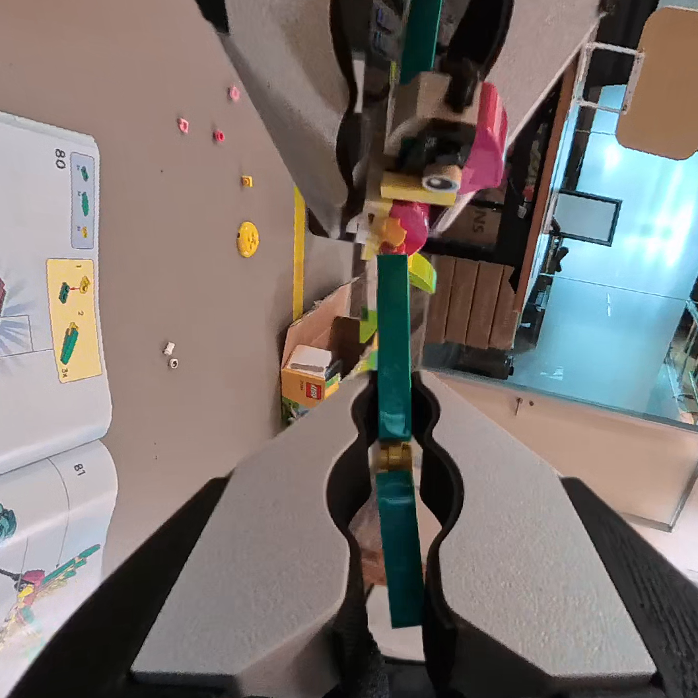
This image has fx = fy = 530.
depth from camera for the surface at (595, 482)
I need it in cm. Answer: 425.1 centimetres
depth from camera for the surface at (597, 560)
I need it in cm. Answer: 7.2 centimetres
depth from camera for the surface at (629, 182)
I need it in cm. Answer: 350.5 centimetres
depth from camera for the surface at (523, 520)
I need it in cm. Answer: 8.1 centimetres
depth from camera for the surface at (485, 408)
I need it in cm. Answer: 444.5 centimetres
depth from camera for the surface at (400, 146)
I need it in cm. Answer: 11.2 centimetres
